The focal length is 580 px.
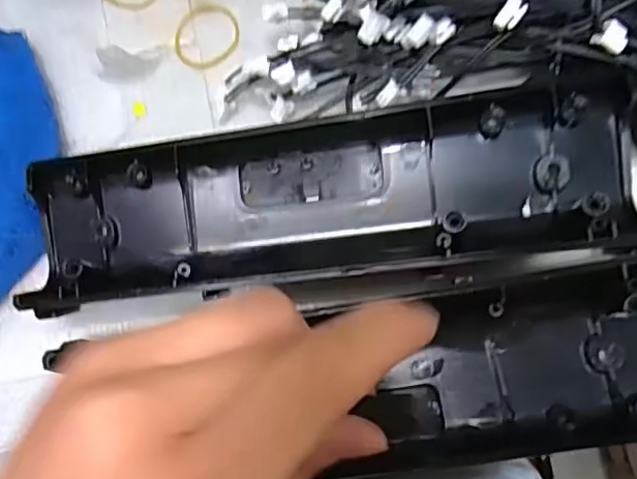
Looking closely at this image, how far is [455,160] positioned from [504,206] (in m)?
0.03

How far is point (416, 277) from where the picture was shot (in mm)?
230

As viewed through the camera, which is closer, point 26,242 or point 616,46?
point 616,46

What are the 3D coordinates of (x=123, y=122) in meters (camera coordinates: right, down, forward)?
(-0.093, -0.054, 0.272)

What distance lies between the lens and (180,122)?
274mm

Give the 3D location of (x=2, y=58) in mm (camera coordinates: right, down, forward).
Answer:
(-147, -83, 265)

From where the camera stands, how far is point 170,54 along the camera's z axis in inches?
10.92

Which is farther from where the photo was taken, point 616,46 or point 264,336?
point 616,46

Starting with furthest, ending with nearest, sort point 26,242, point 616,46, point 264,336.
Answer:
point 26,242 > point 616,46 > point 264,336

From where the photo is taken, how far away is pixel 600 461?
0.98 m

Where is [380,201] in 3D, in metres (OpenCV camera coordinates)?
(0.025, -0.015, 0.252)

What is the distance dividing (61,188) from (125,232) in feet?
0.11

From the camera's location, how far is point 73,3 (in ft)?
0.93

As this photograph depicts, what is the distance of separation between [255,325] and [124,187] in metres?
0.14

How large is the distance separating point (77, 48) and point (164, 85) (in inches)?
1.83

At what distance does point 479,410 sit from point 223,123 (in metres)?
0.17

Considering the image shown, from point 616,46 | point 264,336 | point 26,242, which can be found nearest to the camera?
point 264,336

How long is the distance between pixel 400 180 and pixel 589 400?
11.6 centimetres

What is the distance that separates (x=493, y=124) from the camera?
0.25 meters

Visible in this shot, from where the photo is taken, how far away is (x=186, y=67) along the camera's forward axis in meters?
0.28

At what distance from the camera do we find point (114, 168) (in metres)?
0.25

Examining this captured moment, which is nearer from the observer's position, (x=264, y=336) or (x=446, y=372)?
(x=264, y=336)

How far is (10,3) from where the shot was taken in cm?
28.2
